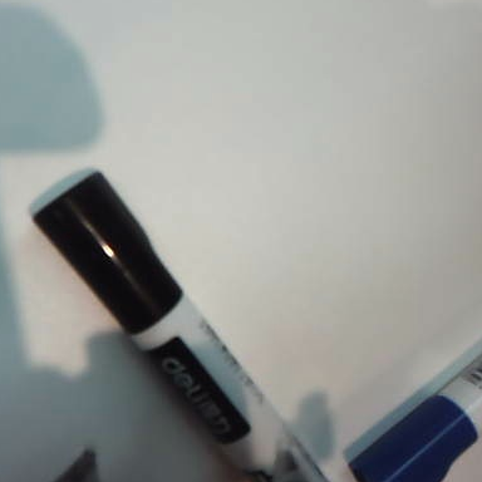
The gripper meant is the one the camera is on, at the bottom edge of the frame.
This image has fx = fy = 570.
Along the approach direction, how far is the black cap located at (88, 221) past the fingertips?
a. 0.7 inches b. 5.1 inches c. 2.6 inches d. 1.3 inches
d
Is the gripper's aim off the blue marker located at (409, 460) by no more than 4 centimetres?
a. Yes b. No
b
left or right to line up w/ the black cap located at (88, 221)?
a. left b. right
a
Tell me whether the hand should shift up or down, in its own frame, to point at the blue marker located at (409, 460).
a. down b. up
a
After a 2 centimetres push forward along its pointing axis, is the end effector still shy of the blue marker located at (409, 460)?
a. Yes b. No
a
